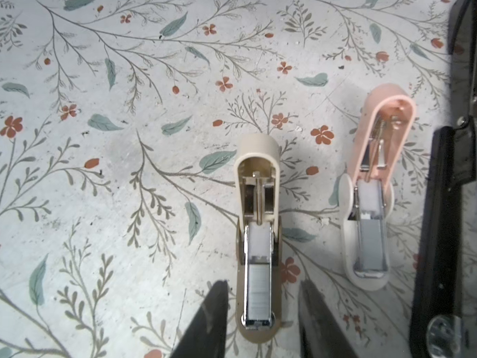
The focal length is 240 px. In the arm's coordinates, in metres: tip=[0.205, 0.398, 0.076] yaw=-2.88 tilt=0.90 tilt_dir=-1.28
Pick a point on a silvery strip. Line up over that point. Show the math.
Silvery strip: pixel (259, 295)
Spot straight below the gripper: (264, 287)
Gap right in the picture: about -0.002 m
Gap up in the picture: about -0.004 m
Picture right, in the arm's axes = (cos(yaw), sin(yaw)) = (cos(-2.88), sin(-2.88)) = (-0.966, -0.259)
Picture up, in the arm's axes = (-sin(yaw), cos(yaw)) = (0.259, -0.966)
Move = gap right * picture right + gap up * picture up = -0.002 * (-0.966, -0.259) + (-0.004) * (0.259, -0.966) = (0.001, 0.004) m
Goal = tip + move = (0.205, 0.398) + (0.001, 0.004) = (0.206, 0.402) m
Distance to move = sqrt(0.001^2 + 0.004^2) = 0.004 m
Lined up before the move (within 0.02 m)? 0.004 < 0.02, so yes
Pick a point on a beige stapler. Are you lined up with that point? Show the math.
Beige stapler: pixel (258, 244)
Spot straight below the gripper: (264, 287)
Gap right in the picture: about -0.004 m
Gap up in the picture: about 0.022 m
Picture right, in the arm's axes = (cos(yaw), sin(yaw)) = (cos(-2.88), sin(-2.88)) = (-0.966, -0.259)
Picture up, in the arm's axes = (-sin(yaw), cos(yaw)) = (0.259, -0.966)
Move = gap right * picture right + gap up * picture up = -0.004 * (-0.966, -0.259) + 0.022 * (0.259, -0.966) = (0.010, -0.020) m
Goal = tip + move = (0.205, 0.398) + (0.010, -0.020) = (0.215, 0.378) m
Distance to move = sqrt(0.010^2 + (-0.020)^2) = 0.022 m
Lined up (within 0.02 m)? 0.022 >= 0.02, so no
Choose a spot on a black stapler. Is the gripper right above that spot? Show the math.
Black stapler: pixel (455, 214)
Spot straight below the gripper: (264, 287)
Gap right in the picture: about 0.121 m
Gap up in the picture: about 0.037 m
Picture right, in the arm's axes = (cos(yaw), sin(yaw)) = (cos(-2.88), sin(-2.88)) = (-0.966, -0.259)
Picture up, in the arm's axes = (-sin(yaw), cos(yaw)) = (0.259, -0.966)
Move = gap right * picture right + gap up * picture up = 0.121 * (-0.966, -0.259) + 0.037 * (0.259, -0.966) = (-0.107, -0.067) m
Goal = tip + move = (0.205, 0.398) + (-0.107, -0.067) = (0.098, 0.331) m
Distance to move = sqrt((-0.107)^2 + (-0.067)^2) = 0.126 m
Lined up (within 0.02 m)? 0.126 >= 0.02, so no
